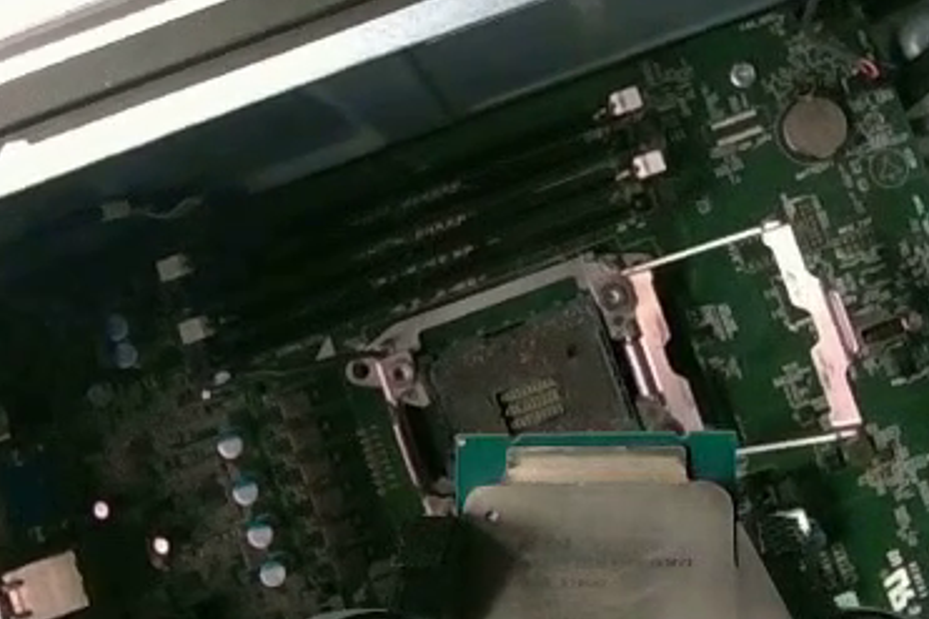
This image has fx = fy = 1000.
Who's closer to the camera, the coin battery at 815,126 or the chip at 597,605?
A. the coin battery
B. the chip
B
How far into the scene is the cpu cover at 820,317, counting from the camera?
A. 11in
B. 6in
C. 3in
A
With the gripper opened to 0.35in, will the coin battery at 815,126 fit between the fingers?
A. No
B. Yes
A
